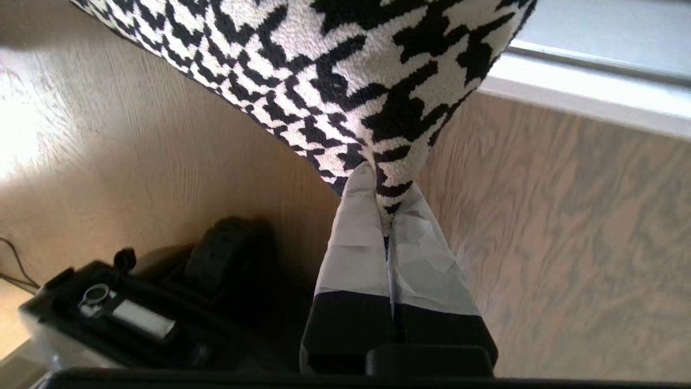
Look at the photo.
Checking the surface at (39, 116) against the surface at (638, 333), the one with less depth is the surface at (638, 333).
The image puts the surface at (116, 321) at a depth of 34.7 centimeters.
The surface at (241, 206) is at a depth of 50.3 centimeters.
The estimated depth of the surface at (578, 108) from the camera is 23.3 centimeters.
